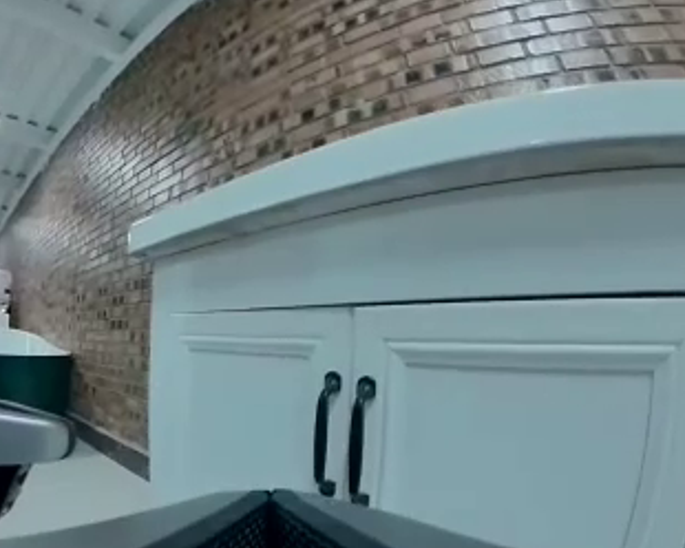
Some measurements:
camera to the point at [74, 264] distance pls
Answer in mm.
around 1866 mm
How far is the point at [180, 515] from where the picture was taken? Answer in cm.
around 6.7 cm
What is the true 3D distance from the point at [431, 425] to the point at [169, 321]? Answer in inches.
around 15.1 in
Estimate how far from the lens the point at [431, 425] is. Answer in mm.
around 252 mm
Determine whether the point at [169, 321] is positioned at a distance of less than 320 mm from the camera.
no
